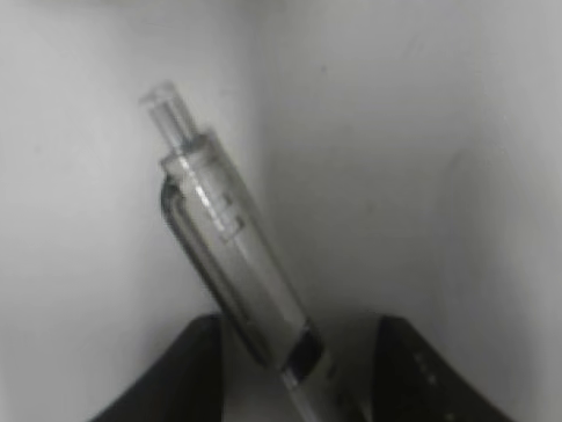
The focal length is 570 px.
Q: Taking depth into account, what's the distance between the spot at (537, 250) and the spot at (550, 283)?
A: 0.007m.
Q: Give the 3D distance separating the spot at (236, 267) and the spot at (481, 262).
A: 0.048m.
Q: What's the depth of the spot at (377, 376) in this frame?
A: 0.113m.
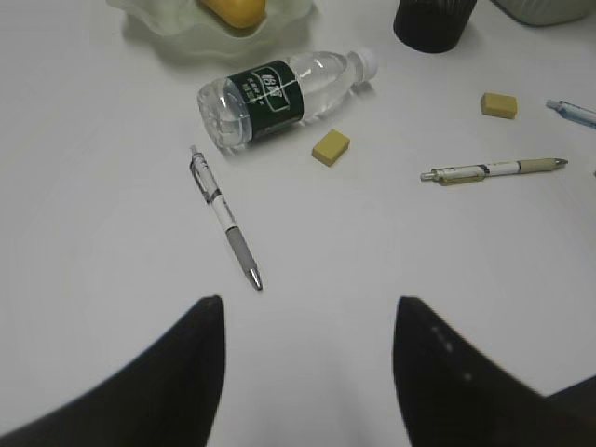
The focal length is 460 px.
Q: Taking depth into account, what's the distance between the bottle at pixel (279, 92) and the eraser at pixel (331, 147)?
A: 0.068m.
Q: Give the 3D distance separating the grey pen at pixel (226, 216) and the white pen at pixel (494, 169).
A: 0.247m.
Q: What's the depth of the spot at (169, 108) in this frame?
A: 0.441m.
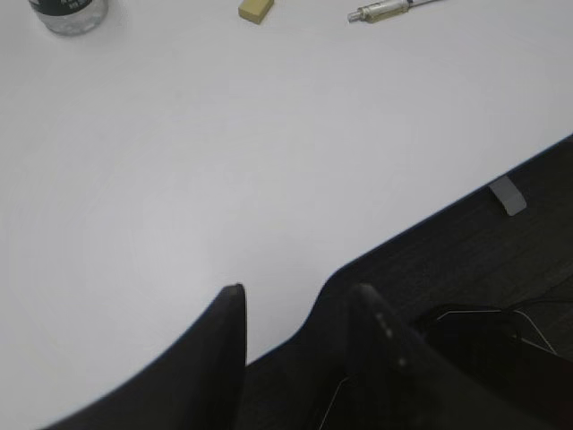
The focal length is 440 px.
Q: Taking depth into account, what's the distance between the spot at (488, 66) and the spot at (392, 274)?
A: 0.696m.
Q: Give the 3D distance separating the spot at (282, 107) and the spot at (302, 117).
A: 0.019m.
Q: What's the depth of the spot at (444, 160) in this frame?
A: 0.358m.
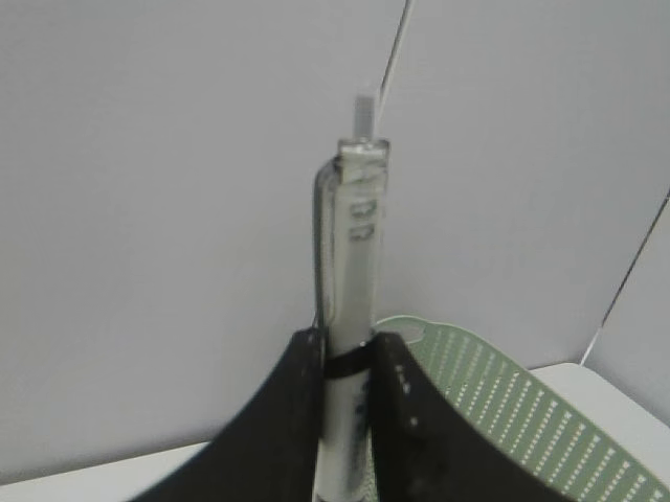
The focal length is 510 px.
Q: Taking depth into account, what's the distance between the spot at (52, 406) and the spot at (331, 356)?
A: 0.268m.
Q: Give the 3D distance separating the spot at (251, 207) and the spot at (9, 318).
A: 0.139m.
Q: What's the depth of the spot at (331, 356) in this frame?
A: 0.108m.
